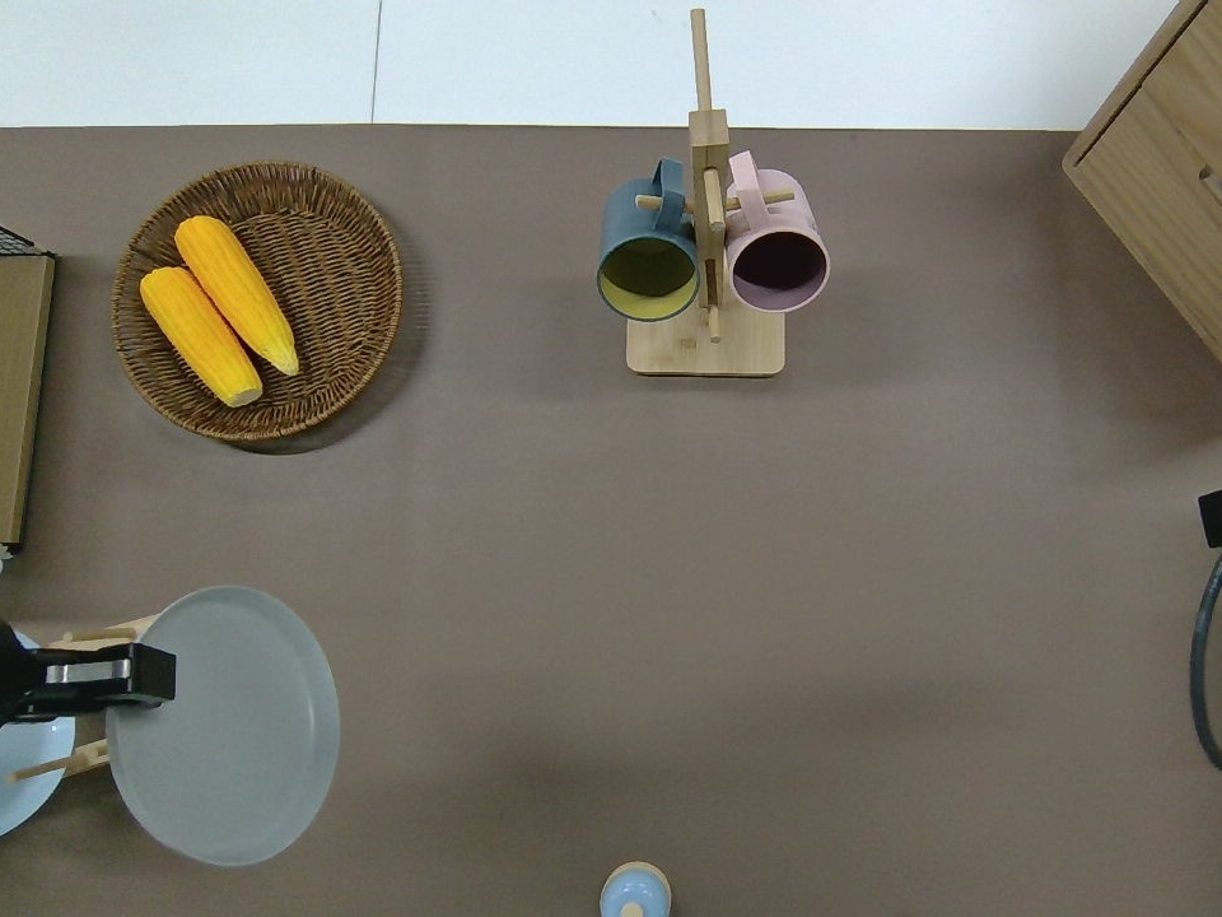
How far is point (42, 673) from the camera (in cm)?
44.6
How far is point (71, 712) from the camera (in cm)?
47.9
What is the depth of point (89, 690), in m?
0.496
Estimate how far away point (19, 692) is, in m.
0.433
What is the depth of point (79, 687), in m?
0.462
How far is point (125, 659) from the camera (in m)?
0.471
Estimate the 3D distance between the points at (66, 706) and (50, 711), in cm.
1.1
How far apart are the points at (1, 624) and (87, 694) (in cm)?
7.4
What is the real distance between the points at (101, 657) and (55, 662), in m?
0.053
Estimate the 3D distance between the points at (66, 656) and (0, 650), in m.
0.033
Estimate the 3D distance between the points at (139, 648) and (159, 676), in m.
0.080
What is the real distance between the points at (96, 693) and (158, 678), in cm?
4.8
